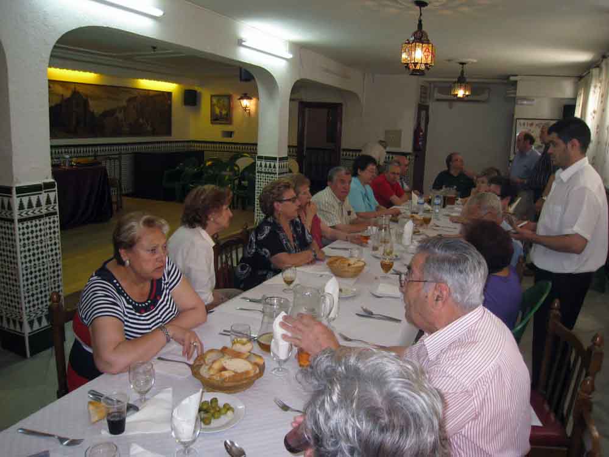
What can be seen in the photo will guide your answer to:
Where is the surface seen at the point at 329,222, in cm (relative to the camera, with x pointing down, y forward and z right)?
(-6, 488, 24)

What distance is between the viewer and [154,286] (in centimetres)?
231

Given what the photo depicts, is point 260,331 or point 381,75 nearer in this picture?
point 260,331

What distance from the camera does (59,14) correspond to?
3.68 m

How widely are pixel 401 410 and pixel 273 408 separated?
2.92 ft

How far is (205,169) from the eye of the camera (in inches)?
401

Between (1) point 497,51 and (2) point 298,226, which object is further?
(1) point 497,51

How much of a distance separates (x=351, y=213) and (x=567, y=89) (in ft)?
22.6

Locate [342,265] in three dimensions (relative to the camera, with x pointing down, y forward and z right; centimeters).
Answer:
(23, 306, 23)

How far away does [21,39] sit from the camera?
3436 millimetres

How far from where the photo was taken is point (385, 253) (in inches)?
132

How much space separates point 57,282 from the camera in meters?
3.96

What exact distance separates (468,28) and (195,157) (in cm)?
802

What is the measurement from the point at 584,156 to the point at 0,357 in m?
4.34

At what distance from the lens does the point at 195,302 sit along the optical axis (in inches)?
93.4

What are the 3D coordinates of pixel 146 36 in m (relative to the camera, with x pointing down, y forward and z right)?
(-1.76, 4.60, -1.45)

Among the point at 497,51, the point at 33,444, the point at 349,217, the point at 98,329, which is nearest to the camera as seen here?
the point at 33,444

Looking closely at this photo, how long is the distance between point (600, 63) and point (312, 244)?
5858 mm

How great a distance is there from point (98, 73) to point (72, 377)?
30.6 ft

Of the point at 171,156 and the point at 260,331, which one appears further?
the point at 171,156

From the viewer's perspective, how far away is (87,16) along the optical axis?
393 centimetres

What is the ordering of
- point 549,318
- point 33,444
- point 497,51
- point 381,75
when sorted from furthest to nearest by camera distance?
point 381,75
point 497,51
point 549,318
point 33,444

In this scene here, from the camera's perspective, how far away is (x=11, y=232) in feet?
11.8
